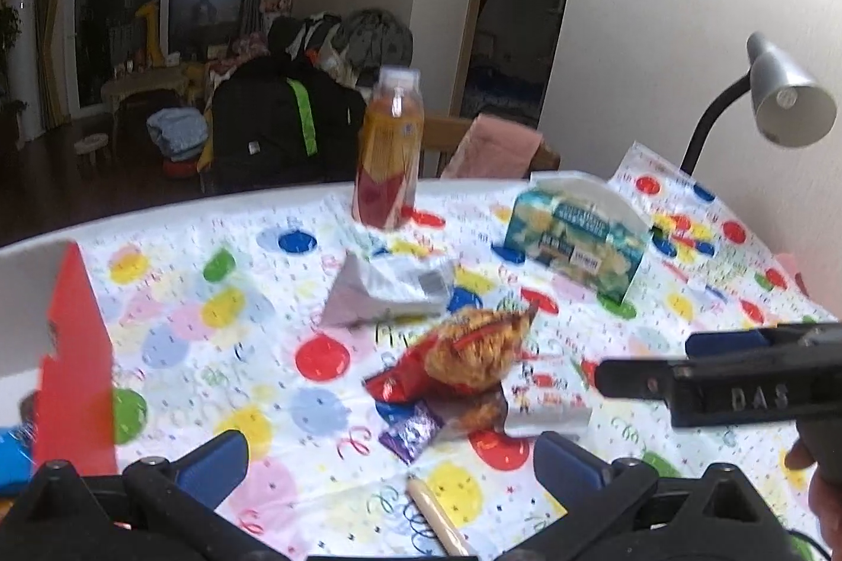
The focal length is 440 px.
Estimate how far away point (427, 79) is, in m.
1.90
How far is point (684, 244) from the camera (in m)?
0.58
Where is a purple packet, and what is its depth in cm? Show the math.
Location: (410, 435)
Opposite edges: (393, 451), (432, 412)
Size in pixels = sqrt((432 - 393)**2 + (451 - 412)**2) = 55 px
True size ~ 3.8 cm
Distance from the camera = focal length * true size / size in pixels = 440 * 3.8 / 55 = 30.4 cm
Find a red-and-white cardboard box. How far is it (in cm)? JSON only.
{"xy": [16, 322], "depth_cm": 25.0}
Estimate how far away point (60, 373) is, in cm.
18.1
